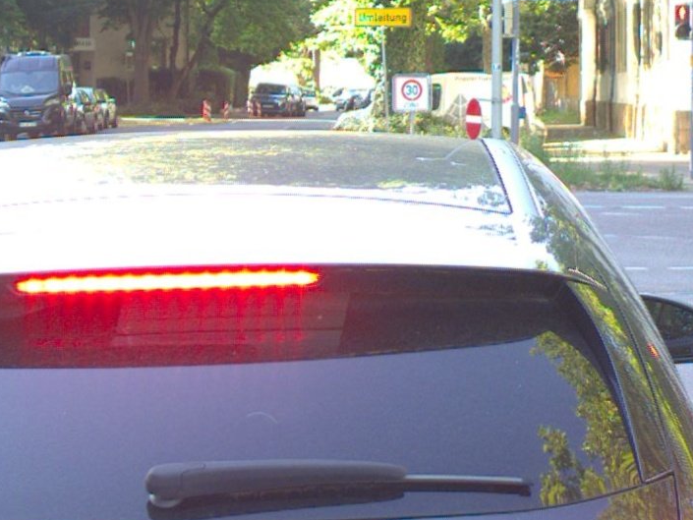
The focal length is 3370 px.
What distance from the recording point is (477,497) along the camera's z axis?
3.94m

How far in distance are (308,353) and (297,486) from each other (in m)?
0.31

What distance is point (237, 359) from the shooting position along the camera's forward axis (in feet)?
13.2

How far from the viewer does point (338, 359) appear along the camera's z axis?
4.12 metres

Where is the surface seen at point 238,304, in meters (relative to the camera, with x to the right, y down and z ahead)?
(-0.13, 0.05, 3.98)

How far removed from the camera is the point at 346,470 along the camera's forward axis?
12.8ft

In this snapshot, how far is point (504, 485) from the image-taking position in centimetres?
388

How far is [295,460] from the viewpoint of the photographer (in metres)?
3.89

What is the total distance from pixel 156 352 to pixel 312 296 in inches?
8.0

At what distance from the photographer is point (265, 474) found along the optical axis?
12.8 feet

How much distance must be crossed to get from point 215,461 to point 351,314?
0.78 ft

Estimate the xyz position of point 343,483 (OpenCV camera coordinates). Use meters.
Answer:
(0.00, 0.25, 3.87)

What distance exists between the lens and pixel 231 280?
4.14 m

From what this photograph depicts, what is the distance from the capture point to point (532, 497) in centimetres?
389

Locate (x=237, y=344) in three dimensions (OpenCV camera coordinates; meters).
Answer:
(-0.13, 0.10, 4.04)
